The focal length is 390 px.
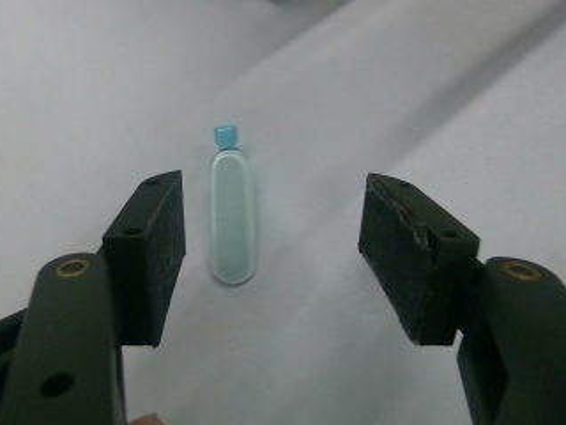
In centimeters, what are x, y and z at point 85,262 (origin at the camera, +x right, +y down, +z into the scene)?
(-3.9, 1.0, 7.2)

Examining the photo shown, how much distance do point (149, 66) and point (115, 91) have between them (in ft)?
0.06

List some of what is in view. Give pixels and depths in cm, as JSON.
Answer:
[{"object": "blue cap", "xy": [227, 137], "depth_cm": 13.6}]

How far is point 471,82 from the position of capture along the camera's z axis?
0.508ft

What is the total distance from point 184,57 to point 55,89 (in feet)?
0.19

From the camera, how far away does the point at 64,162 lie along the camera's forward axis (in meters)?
0.14

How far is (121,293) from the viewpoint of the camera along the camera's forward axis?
0.246 feet

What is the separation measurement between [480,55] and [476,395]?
5.51 inches

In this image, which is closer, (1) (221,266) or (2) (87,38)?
(1) (221,266)

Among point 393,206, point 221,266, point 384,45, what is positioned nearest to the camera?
point 393,206

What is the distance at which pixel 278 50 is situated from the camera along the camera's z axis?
0.16m

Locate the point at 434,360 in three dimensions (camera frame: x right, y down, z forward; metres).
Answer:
(0.043, 0.043, 0.114)

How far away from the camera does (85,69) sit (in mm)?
162

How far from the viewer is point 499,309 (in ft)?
0.21

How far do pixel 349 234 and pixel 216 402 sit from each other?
6.6 cm

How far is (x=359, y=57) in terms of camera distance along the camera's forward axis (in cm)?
16.1

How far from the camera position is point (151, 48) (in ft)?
0.55

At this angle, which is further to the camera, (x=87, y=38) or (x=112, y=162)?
(x=87, y=38)
